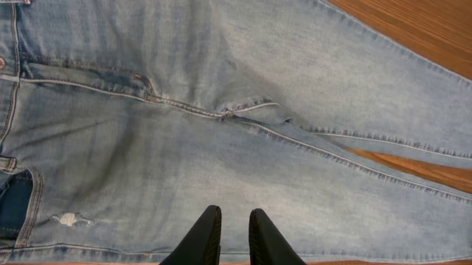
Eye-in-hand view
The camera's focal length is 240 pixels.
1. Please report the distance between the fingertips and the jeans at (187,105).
Looks like 23.3 centimetres.
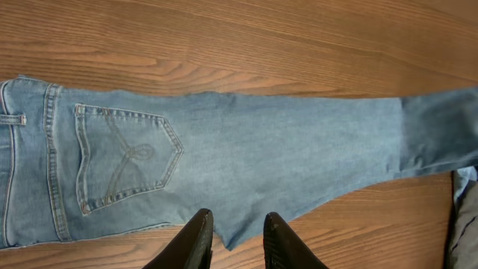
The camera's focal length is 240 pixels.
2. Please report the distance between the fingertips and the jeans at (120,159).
Looks like 31.6 centimetres.
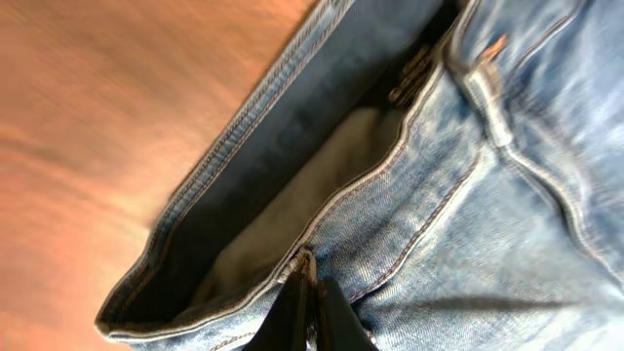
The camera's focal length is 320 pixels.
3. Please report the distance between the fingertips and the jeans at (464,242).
Looks like 12.9 centimetres.
